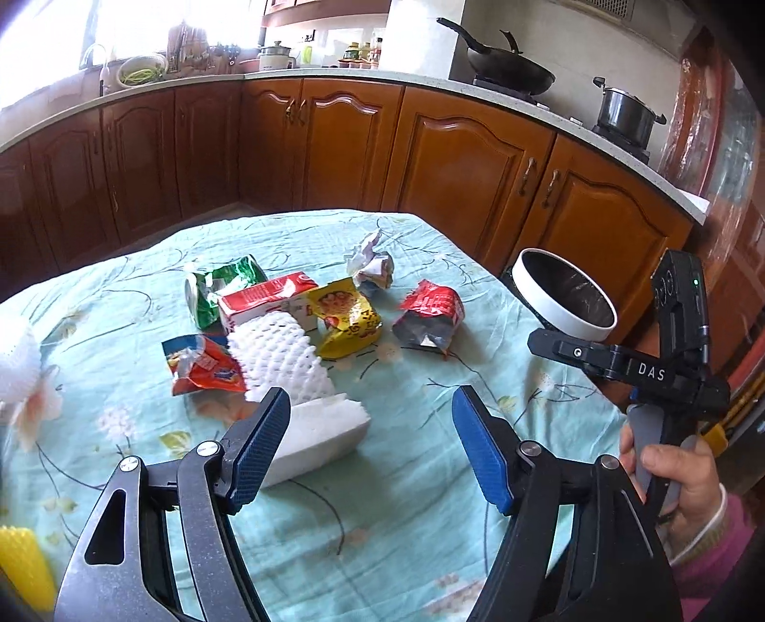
(1) Which of the green wrapper at (215, 289) or the orange packet at (203, 368) could the wrist camera touch with a longer straight move?
Solution: the green wrapper
(2) After turning the picture upside down, would the white block at (320, 433) end up nearer the bottom edge than the red wrapper at (430, 314)?
Solution: no
(3) Which direction, right or left, would you tug the green wrapper at (215, 289) to get it nearer the middle of the image?
Solution: right
